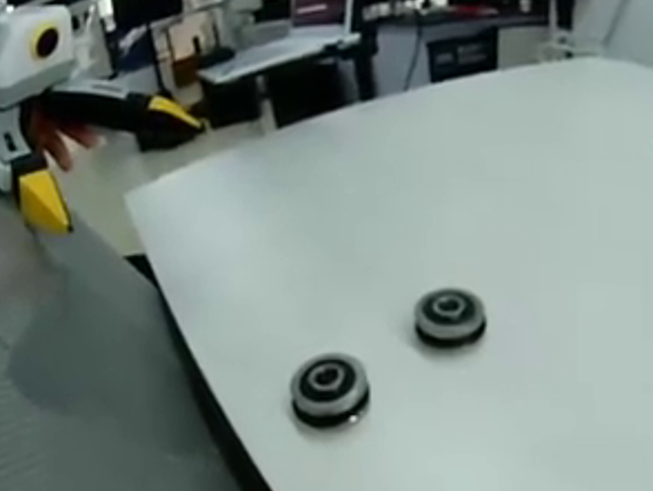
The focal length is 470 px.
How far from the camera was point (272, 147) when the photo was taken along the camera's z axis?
2.183 ft

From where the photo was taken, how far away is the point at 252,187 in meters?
0.55

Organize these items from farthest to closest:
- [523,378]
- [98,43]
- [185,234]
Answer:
[98,43] → [185,234] → [523,378]

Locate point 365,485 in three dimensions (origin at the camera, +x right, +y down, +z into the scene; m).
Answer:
(0.015, 0.113, 0.202)

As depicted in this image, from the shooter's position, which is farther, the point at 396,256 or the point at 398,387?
the point at 396,256

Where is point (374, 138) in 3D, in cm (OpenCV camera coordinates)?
(6.0, -14.3, 61.5)

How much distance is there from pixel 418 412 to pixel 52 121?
1.131 ft

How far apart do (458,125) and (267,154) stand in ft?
0.87

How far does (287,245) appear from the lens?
16.12 inches

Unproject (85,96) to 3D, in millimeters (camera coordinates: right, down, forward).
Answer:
(-188, -115, 315)

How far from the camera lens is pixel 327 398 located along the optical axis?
0.23 metres

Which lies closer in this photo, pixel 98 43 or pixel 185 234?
pixel 185 234

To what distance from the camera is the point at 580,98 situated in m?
0.69

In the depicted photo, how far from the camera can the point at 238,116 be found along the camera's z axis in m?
3.57

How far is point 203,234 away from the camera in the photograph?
467mm

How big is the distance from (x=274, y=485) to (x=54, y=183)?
218 millimetres

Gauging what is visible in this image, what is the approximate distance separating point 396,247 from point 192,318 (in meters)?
0.17

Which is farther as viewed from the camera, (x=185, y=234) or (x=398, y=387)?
(x=185, y=234)

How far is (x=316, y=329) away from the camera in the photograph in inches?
12.08

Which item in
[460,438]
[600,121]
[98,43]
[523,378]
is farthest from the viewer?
[98,43]

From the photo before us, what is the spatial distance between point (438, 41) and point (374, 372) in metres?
2.17

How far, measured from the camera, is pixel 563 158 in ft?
1.56

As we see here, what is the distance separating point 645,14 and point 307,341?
7.665 feet
